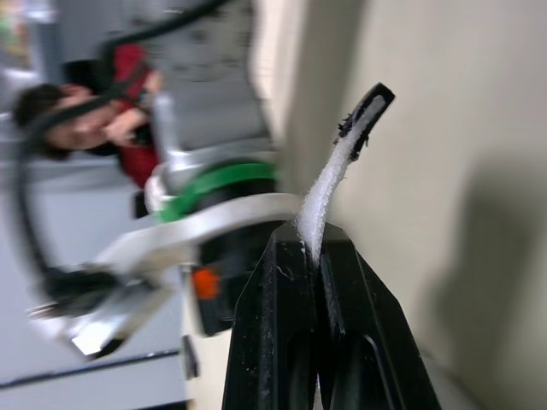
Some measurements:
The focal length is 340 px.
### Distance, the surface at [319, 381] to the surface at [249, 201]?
8.7 centimeters

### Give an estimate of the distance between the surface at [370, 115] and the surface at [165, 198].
11.6 centimeters

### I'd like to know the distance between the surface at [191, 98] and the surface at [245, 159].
3.9 centimeters

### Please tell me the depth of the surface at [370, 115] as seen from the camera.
7.6 centimeters

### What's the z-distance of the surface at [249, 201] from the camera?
14.2 centimeters

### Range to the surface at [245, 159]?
16.0 centimeters

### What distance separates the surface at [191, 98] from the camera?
16.0 centimeters

